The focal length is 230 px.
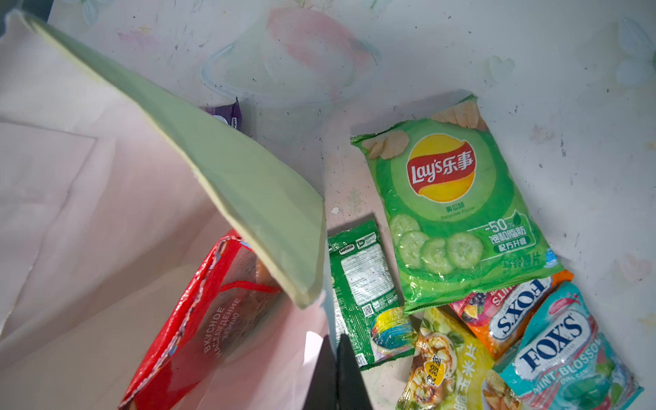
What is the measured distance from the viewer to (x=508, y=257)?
24.7 cm

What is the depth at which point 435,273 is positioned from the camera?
0.838 ft

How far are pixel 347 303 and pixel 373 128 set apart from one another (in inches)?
9.18

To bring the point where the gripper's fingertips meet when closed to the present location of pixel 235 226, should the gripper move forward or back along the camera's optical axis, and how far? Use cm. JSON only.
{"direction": "back", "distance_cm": 3.9}

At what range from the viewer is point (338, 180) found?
0.34 metres

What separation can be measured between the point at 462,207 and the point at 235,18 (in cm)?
43.2

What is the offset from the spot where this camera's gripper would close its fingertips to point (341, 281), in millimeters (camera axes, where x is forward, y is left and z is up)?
(212, -14, -35)

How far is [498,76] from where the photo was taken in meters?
0.32

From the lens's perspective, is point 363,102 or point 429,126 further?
point 363,102

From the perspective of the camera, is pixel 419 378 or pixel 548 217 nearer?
pixel 419 378

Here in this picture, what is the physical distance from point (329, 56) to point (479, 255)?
1.073 ft

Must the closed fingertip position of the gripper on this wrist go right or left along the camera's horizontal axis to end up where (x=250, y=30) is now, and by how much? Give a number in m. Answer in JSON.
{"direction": "left", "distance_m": 0.129}

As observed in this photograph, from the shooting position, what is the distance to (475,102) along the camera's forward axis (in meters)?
0.29

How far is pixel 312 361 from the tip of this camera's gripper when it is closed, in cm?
6.6

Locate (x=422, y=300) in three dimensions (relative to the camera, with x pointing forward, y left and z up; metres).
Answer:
(0.261, -0.104, -0.093)

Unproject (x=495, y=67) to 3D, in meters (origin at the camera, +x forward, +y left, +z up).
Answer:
(0.325, -0.233, 0.192)

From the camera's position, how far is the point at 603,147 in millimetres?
305

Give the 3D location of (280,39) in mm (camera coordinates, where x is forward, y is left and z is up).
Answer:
(361, 79, 253)

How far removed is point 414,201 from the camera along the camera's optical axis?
26.8cm

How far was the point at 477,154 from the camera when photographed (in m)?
0.27

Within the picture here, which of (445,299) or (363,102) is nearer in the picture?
(445,299)

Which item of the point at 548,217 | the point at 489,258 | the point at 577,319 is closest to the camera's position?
the point at 489,258

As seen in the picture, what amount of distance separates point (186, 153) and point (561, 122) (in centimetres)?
44.4

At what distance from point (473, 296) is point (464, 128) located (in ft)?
0.63

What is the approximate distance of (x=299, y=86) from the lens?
354 mm

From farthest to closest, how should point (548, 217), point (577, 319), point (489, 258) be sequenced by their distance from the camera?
point (548, 217), point (577, 319), point (489, 258)

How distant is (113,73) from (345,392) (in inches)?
4.16
